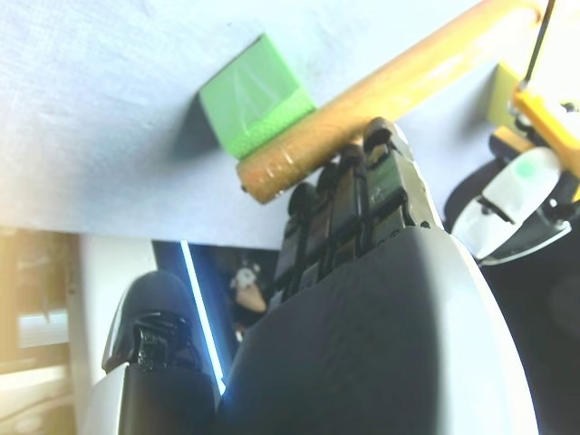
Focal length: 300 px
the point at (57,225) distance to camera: 26.1 cm
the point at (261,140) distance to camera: 19.1 cm
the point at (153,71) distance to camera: 19.3 cm
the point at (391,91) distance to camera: 17.0 cm
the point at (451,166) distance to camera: 53.3 cm
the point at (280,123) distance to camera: 18.7 cm
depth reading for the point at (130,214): 29.2 cm
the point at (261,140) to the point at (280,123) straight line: 1.6 cm
